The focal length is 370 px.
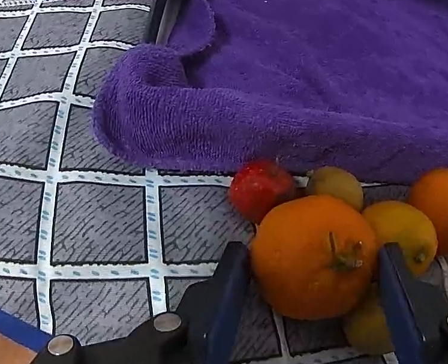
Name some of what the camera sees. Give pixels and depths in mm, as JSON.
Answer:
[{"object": "purple towel", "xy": [350, 66], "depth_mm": 201}, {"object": "tabletop", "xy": [19, 126], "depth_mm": 145}, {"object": "large stemmed orange", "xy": [313, 256], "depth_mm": 101}, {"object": "small yellowish fruit", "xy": [367, 326], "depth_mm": 108}]

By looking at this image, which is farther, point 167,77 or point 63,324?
point 167,77

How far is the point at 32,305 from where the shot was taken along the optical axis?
4.38 inches

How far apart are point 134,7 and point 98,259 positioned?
0.148m

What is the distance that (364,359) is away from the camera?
11.7 centimetres

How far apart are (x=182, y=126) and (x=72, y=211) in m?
0.052

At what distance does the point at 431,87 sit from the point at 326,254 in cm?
17.0

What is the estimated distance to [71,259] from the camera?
122 mm

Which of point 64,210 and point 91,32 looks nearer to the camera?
point 64,210

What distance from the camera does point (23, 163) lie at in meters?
0.136

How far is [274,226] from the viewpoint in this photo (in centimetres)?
11.0

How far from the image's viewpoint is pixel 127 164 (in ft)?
0.485

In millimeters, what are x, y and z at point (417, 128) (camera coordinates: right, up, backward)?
(79, 22, -137)

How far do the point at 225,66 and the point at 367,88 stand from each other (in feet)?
0.270

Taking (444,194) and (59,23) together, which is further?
(59,23)

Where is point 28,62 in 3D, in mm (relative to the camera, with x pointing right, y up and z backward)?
(-106, 58, -167)

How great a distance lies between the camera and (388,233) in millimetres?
119

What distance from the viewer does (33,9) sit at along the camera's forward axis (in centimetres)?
19.0
